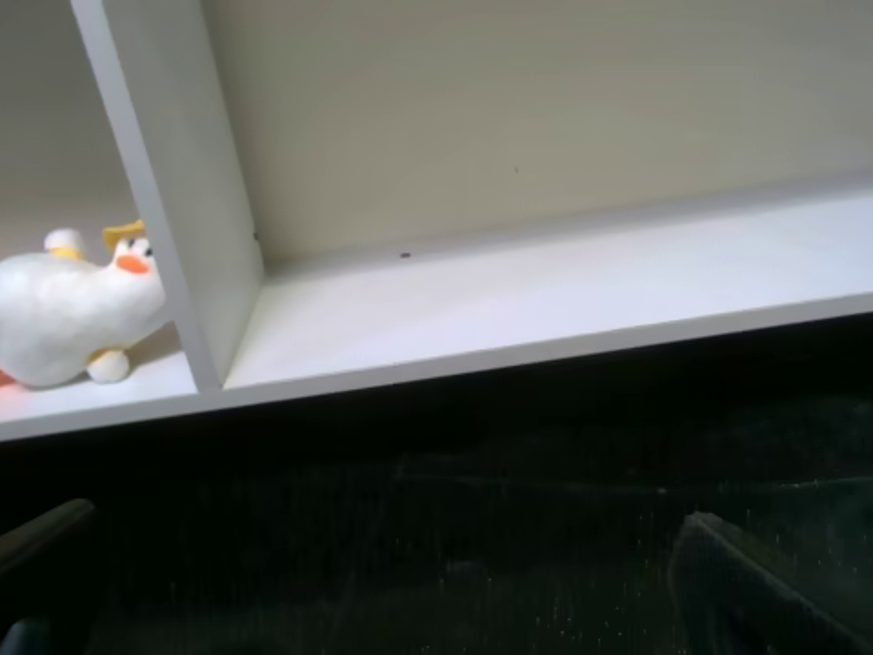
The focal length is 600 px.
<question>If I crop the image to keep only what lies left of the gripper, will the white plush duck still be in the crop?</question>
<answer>yes</answer>
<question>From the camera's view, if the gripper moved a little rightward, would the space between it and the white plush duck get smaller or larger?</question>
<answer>larger</answer>
